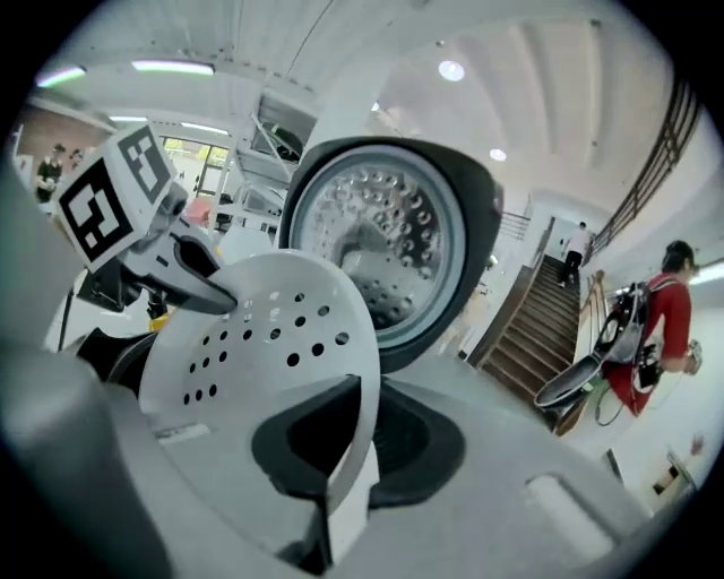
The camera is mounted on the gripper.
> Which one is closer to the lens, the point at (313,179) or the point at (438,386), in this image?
the point at (313,179)
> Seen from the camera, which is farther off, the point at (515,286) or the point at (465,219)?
the point at (515,286)
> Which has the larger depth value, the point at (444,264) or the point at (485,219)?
the point at (444,264)
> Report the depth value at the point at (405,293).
approximately 0.17 metres
